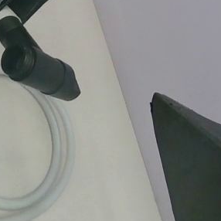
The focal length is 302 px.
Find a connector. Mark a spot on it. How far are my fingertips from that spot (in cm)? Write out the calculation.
Where the fingertips would meet: at (67, 103), depth ~ 14.9 cm
Connector: at (35, 68), depth ~ 18.1 cm
Ahead = object depth - fingertip depth = 18.1 - 14.9 = 3.2 cm
Right of the fingertips ~ -2.0 cm
Down from the fingertips ~ -1.7 cm
Distance = sqrt(ahead**2 + right**2 + down**2) = sqrt(3.2**2 + (-2.0)**2 + (-1.7)**2) = 4.1 cm
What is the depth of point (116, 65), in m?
0.789
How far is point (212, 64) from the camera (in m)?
0.610
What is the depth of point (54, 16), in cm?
70.5
